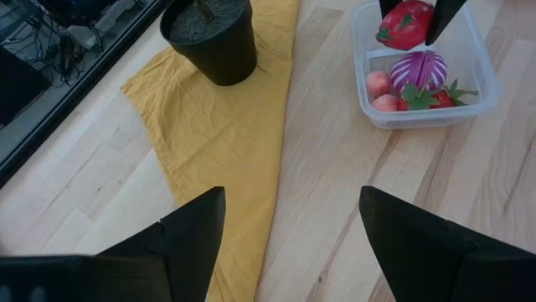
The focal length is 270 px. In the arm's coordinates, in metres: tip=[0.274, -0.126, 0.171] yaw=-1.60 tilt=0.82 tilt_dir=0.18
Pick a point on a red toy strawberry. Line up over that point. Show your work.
Red toy strawberry: at (404, 25)
Where the gripper would land: (320, 250)
Error right in the picture ~ 0.102 m
Error up in the picture ~ 0.199 m
Picture right, in the arm's axes = (cos(yaw), sin(yaw)) = (cos(-1.60), sin(-1.60)) = (-0.029, -1.000)
Picture up, in the arm's axes = (-sin(yaw), cos(yaw)) = (1.000, -0.029)
Move = error right * picture right + error up * picture up = 0.102 * (-0.029, -1.000) + 0.199 * (1.000, -0.029) = (0.196, -0.108) m
Goal = tip + move = (0.274, -0.126) + (0.196, -0.108) = (0.470, -0.234) m
Distance to move = sqrt(0.196**2 + (-0.108)**2) = 0.224 m
Lined up before moving (within 0.02 m)? 0.224 >= 0.02, so no
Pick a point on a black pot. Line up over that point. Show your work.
Black pot: at (222, 54)
Where the gripper would land: (320, 250)
Error right in the picture ~ -0.099 m
Error up in the picture ~ 0.224 m
Picture right, in the arm's axes = (cos(yaw), sin(yaw)) = (cos(-1.60), sin(-1.60)) = (-0.029, -1.000)
Picture up, in the arm's axes = (-sin(yaw), cos(yaw)) = (1.000, -0.029)
Move = error right * picture right + error up * picture up = -0.099 * (-0.029, -1.000) + 0.224 * (1.000, -0.029) = (0.227, 0.093) m
Goal = tip + move = (0.274, -0.126) + (0.227, 0.093) = (0.501, -0.033) m
Distance to move = sqrt(0.227**2 + 0.093**2) = 0.245 m
Lined up before moving (within 0.02 m)? 0.245 >= 0.02, so no
